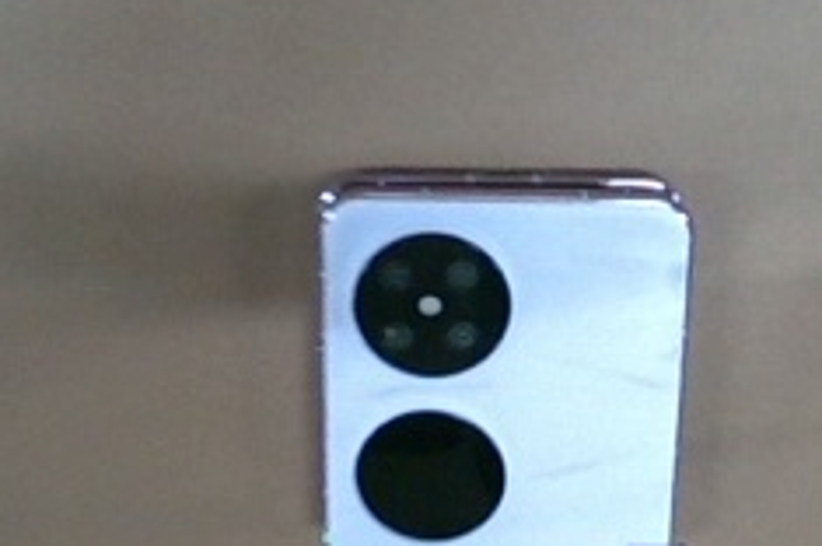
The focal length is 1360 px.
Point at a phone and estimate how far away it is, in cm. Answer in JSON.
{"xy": [505, 309], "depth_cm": 27.9}
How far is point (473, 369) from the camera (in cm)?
28.5
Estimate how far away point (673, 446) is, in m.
0.285
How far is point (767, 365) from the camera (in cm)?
29.1
